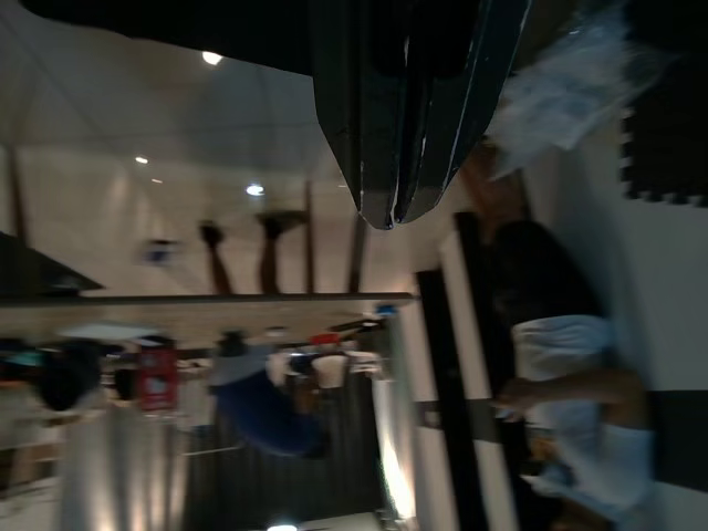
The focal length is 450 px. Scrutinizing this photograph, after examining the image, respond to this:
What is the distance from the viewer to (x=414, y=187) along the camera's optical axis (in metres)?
0.089

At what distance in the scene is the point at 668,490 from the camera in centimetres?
90.8

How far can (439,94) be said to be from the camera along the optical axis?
0.069 metres

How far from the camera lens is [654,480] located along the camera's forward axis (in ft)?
3.093

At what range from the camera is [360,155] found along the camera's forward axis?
0.268 feet

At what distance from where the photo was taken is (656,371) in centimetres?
93.6

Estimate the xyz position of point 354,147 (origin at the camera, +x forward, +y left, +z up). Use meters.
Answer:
(0.081, 0.000, 0.020)

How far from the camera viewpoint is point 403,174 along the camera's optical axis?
0.086m

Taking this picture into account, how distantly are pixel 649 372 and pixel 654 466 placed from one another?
0.196 meters

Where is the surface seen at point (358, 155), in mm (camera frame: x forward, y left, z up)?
(82, -1, 19)

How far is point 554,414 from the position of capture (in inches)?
42.24

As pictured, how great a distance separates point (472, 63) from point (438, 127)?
1.2cm

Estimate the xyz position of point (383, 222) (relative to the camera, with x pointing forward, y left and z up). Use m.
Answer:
(0.102, -0.007, 0.009)

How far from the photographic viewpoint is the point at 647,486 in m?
0.951
